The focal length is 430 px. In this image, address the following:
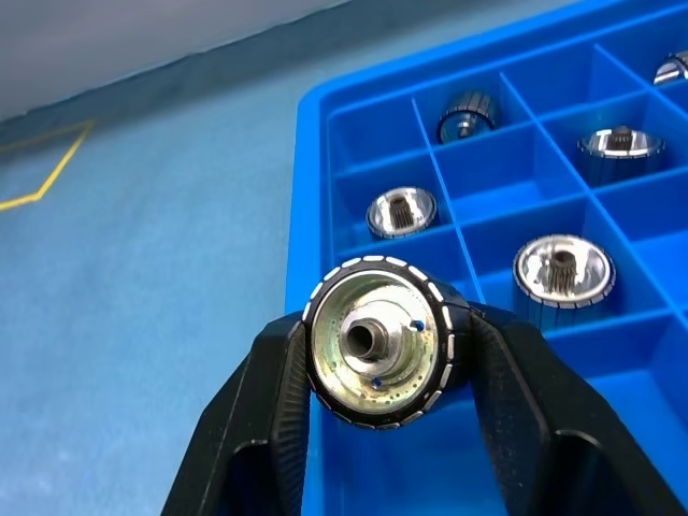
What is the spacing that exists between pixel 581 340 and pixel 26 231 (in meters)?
0.403

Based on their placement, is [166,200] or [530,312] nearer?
[530,312]

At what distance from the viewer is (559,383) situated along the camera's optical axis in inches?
2.66

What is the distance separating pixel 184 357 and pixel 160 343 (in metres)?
0.021

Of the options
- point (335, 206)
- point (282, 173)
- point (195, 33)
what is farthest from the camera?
point (195, 33)

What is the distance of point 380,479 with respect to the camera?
135mm

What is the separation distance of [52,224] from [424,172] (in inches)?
12.23

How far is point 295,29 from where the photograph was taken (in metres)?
0.467

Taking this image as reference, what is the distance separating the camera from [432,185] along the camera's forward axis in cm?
20.6

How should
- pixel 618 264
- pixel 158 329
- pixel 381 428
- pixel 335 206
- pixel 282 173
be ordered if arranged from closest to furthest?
pixel 381 428
pixel 618 264
pixel 335 206
pixel 158 329
pixel 282 173

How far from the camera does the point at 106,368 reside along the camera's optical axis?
8.98 inches

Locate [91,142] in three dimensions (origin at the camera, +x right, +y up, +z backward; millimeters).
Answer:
(-258, 121, -427)

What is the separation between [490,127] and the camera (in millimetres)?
220

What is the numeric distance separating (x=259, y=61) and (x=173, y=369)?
0.345 meters

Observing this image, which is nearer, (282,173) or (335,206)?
(335,206)

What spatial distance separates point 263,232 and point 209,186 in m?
0.081

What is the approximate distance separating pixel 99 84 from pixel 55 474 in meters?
0.503

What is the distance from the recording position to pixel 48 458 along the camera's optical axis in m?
0.202

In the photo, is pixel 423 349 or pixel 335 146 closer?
pixel 423 349

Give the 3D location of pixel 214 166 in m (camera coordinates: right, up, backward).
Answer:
(-0.102, 0.074, -0.331)

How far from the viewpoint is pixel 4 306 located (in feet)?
0.944

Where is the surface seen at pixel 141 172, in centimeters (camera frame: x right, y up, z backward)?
(-17.3, 7.5, -35.8)

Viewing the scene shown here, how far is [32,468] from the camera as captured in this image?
7.90 inches
